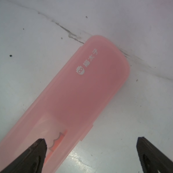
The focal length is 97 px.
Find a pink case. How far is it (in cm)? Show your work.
Position in the image: (65, 97)
Opposite edges: (37, 97), (84, 137)
Size in pixels = sqrt((84 - 37)^2 + (137 - 97)^2) = 62 px
Real size ≈ 8.5 cm
Depth = focal length * real size / size in pixels = 97 * 8.5 / 62 = 13.3 cm
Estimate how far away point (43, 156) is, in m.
0.09
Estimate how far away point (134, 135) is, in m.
0.15
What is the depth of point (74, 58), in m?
0.14
